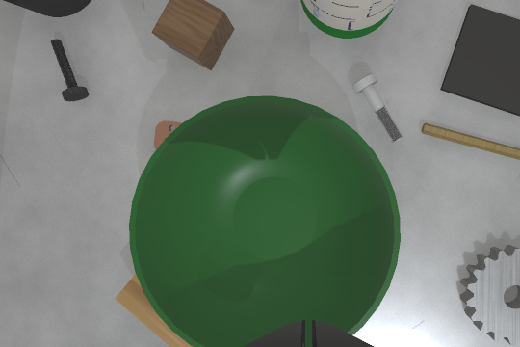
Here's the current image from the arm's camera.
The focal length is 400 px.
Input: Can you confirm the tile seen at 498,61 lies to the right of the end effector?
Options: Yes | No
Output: Yes
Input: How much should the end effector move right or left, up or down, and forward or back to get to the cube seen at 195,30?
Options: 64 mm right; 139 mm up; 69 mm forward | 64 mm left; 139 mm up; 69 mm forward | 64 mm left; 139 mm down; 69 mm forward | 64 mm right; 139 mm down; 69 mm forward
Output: 64 mm left; 139 mm up; 69 mm forward
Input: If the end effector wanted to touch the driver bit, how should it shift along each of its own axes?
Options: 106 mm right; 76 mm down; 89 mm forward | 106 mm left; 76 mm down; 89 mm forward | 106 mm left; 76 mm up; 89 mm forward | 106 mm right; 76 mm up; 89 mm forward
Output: 106 mm right; 76 mm up; 89 mm forward
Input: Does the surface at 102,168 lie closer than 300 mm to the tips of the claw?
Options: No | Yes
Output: Yes
